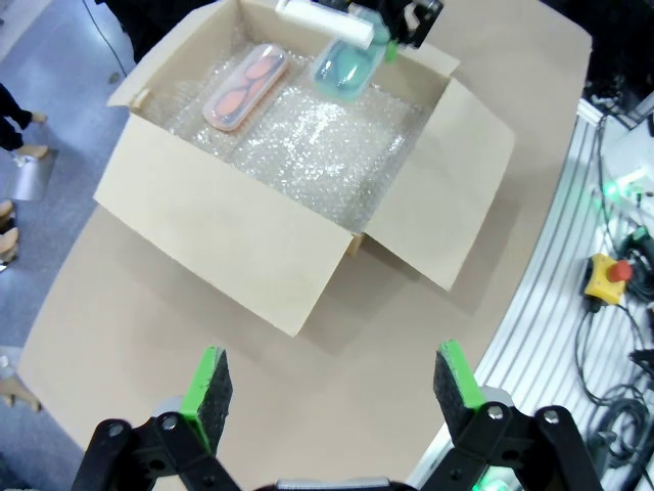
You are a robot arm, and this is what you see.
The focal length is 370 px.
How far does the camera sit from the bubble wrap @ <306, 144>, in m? 0.514 metres
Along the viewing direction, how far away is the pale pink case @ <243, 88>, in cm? 51.5 centimetres
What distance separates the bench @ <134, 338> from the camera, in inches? 18.2 inches
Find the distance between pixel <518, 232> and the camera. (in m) 0.486 metres
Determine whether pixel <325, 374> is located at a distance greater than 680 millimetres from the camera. nope
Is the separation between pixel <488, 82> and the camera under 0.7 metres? yep
